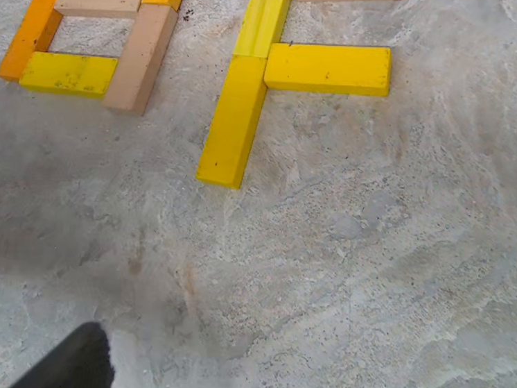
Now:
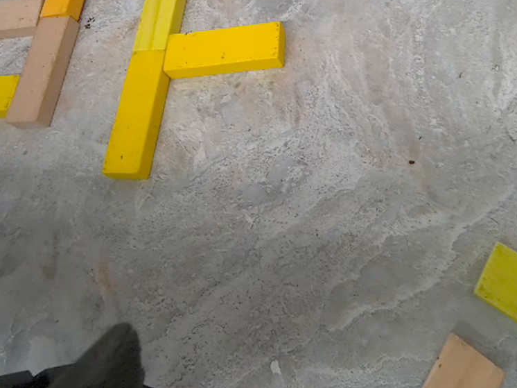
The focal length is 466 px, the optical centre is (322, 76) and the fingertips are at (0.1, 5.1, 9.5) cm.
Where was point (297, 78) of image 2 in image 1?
[402, 111]
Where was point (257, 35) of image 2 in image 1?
[364, 59]
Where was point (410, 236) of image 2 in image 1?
[514, 306]
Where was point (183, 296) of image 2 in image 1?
[267, 320]
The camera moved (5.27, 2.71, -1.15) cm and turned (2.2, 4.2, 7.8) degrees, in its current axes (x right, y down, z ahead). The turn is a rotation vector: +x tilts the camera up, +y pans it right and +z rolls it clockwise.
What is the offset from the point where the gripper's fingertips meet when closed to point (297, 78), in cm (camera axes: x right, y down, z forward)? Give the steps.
In image 1: (402, 111)
Lens distortion: small
With the camera's turn undone = (402, 111) rotated by (-2.2, -4.2, -7.8) degrees = (373, 120)
Shift in x = 373 - 297 = 76 px
Pixels from centre = 373 - 322 = 51 px
Depth = (focal length * move right - pixels from centre * move ahead) / shift = (466 * 5.27 - 51 * (-1.15)) / 76 = (2455.82 - (-58.65)) / 76 = 2514.47 / 76 = 33.1 cm
Right of the camera = (x - centre x) * depth / focal length = (297 - 322) * 33.1 / 466 = -1.8 cm
Down from the camera = (y - centre y) * depth / focal length = (78 - 76) * 33.1 / 466 = 0.1 cm
From the fingertips = (right, down, depth) - fingertips = (-1.8, 0.1, 33.1) - (0.1, 5.1, 9.5) = (-1.9, -5.0, 23.6) cm
Between the fingers? no
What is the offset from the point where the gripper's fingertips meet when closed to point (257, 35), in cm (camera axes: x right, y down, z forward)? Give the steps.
In image 1: (364, 59)
Lens distortion: small
With the camera's turn undone = (364, 59) rotated by (-2.2, -4.2, -7.8) degrees = (328, 74)
Shift in x = 328 - 257 = 71 px
Pixels from centre = 328 - 322 = 6 px
Depth = (focal length * move right - pixels from centre * move ahead) / shift = (466 * 5.27 - 6 * (-1.15)) / 71 = (2455.82 - (-6.9)) / 71 = 2462.72 / 71 = 34.7 cm
Right of the camera ~ -4.9 cm
Down from the camera ~ -2.9 cm
From the fingertips = (right, down, depth) - fingertips = (-4.9, -2.9, 34.7) - (0.1, 5.1, 9.5) = (-5.0, -8.0, 25.2) cm
Between the fingers? no
